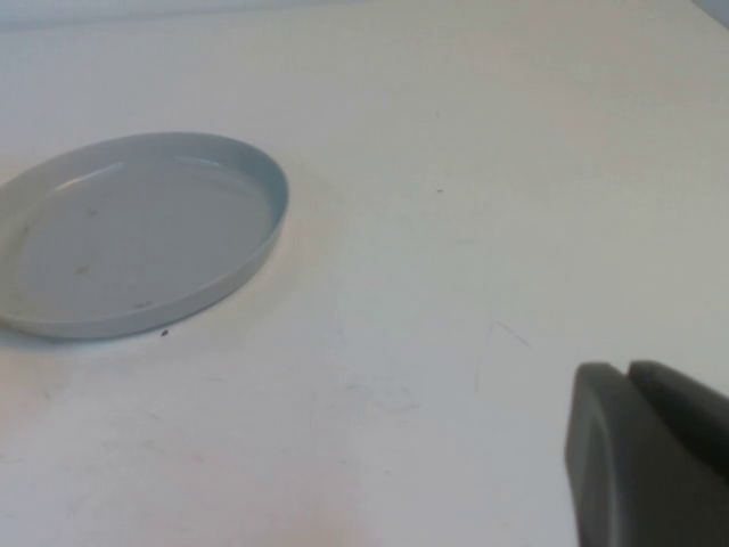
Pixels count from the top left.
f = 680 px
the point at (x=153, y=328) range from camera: 35 centimeters
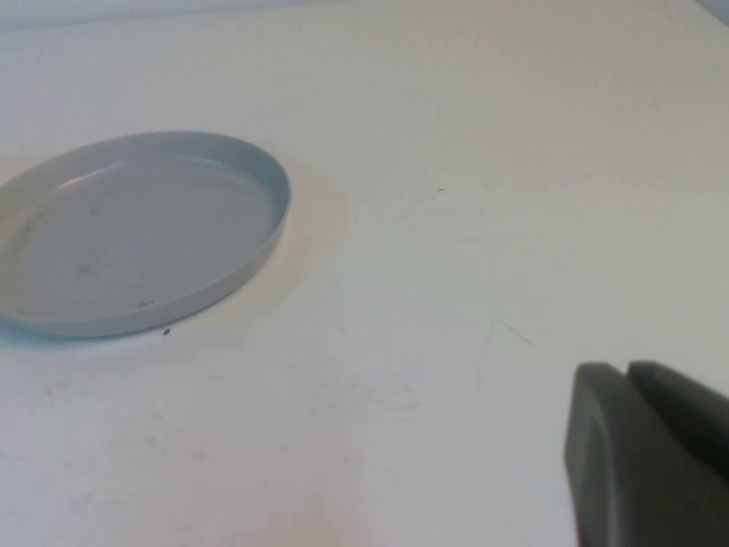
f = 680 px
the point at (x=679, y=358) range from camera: 32 centimeters
